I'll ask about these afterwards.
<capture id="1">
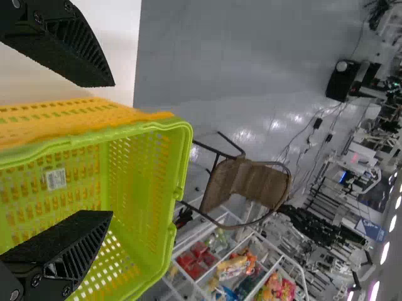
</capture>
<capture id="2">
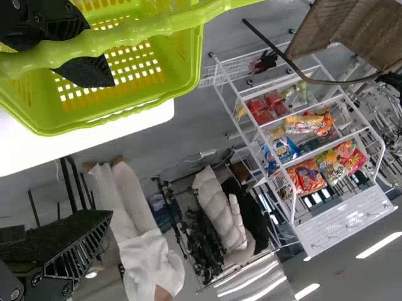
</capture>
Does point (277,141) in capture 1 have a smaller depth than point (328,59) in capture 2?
no

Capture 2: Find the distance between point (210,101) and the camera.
around 7.8ft

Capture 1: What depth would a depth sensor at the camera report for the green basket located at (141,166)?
around 1.4ft

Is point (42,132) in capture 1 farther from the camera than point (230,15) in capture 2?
no

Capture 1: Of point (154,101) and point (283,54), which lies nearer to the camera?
point (154,101)

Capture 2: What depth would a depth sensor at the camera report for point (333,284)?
around 15.2ft

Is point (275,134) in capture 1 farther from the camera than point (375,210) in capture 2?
yes

